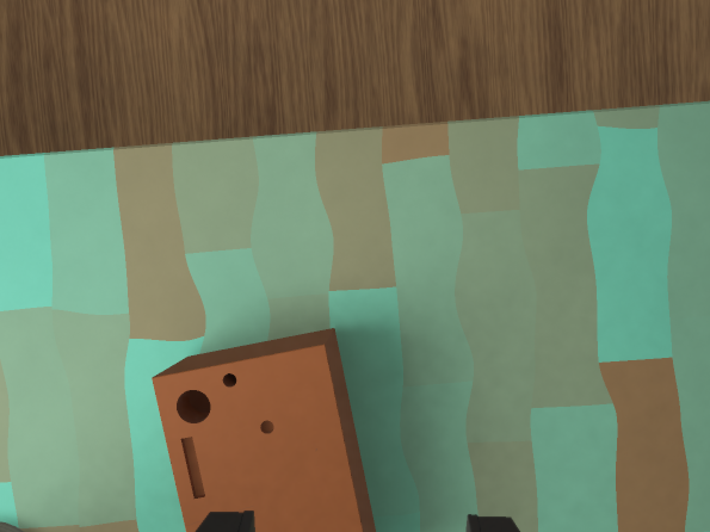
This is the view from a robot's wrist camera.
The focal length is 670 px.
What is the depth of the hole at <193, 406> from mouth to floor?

roughly 2.6 cm

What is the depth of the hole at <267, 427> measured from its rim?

roughly 0.5 cm

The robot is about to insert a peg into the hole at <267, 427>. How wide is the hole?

roughly 0.8 cm

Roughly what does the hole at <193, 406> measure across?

roughly 2.1 cm

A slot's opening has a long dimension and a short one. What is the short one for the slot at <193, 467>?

roughly 0.7 cm

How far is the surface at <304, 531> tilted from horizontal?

roughly 0 deg

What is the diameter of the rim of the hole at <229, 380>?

roughly 0.8 cm

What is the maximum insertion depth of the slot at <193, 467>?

roughly 0.5 cm

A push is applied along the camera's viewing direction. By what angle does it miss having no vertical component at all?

roughly 86 deg

